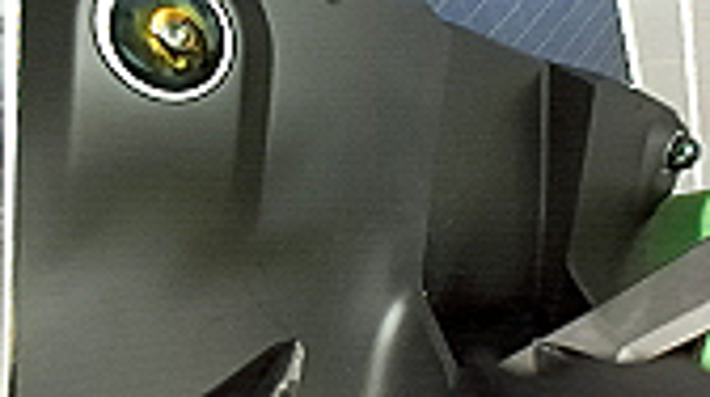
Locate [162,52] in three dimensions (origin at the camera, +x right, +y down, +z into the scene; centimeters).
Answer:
(-7.4, -6.2, 14.8)

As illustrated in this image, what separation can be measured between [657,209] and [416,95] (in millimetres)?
389

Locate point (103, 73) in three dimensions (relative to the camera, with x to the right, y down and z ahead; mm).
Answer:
(-98, -54, 151)

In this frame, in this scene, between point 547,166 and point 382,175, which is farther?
point 547,166

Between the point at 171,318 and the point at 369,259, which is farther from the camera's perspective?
the point at 369,259

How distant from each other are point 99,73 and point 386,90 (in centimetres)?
14.7

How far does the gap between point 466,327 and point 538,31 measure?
599 mm

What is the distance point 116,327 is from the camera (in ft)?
0.56

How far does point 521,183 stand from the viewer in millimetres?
365

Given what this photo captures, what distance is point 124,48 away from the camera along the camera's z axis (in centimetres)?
14.5

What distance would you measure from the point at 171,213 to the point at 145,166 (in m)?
0.02

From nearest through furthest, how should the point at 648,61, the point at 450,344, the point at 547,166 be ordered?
the point at 450,344 < the point at 547,166 < the point at 648,61

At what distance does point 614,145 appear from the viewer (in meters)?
0.38

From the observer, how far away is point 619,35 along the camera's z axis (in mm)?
811

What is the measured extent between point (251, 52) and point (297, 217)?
0.285 ft

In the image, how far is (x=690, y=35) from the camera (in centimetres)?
75.0

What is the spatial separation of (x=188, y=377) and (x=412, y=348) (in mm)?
137

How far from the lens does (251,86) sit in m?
0.18

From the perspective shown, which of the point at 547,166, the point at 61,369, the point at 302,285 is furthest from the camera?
the point at 547,166

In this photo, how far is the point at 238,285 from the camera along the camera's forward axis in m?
0.20

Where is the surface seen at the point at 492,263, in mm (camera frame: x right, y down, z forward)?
(131, 51, 349)

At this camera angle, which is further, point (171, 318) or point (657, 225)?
point (657, 225)

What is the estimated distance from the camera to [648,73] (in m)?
0.84
